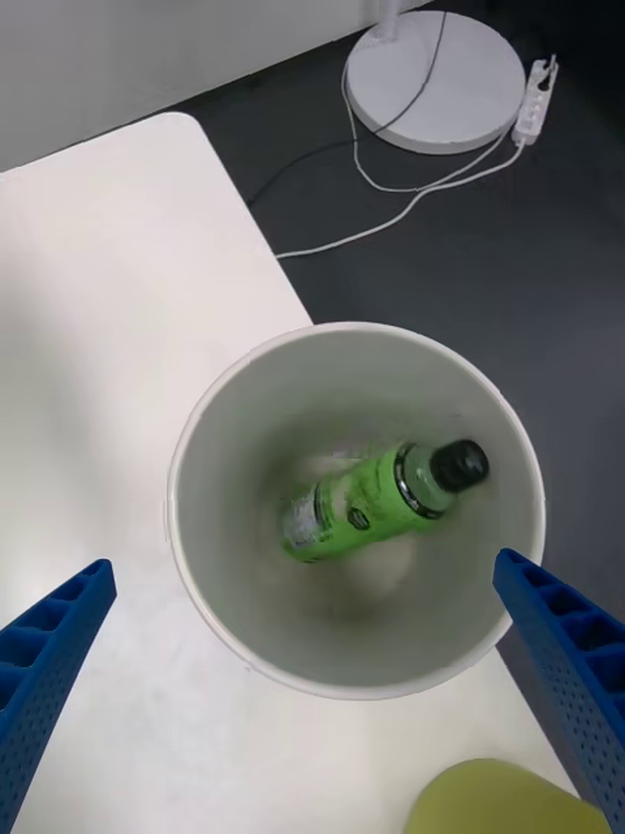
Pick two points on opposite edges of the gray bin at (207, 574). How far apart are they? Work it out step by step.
Physical span ~ 20.7 cm
Opposite edges: (272, 676), (438, 344)
Apparent span = sqrt((438 - 272)**2 + (676 - 344)**2) = 371 px
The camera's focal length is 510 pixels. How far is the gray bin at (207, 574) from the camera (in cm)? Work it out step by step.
Distance = focal length * physical span / apparent span = 510 * 20.7 / 371 = 28.5 cm
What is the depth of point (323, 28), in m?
1.670
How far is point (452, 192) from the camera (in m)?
1.535
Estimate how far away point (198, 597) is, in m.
0.266
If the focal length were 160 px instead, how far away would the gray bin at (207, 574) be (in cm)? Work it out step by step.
Distance = focal length * physical span / apparent span = 160 * 20.7 / 371 = 8.9 cm
